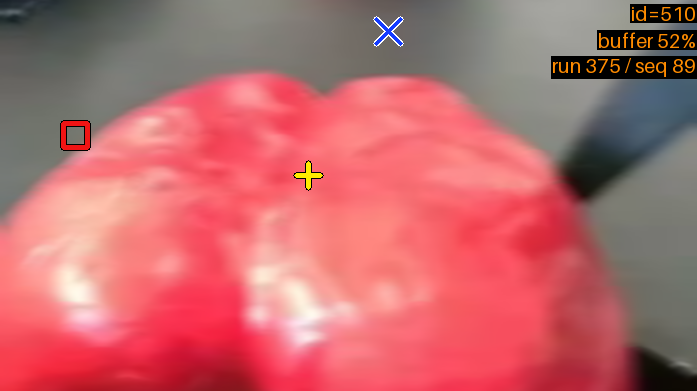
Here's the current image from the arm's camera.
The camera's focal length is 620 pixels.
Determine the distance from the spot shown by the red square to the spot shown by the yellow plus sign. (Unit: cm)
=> approximately 13.7 centimetres
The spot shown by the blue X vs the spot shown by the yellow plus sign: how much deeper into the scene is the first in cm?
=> approximately 20.7 centimetres
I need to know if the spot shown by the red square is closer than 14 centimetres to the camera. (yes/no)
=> no
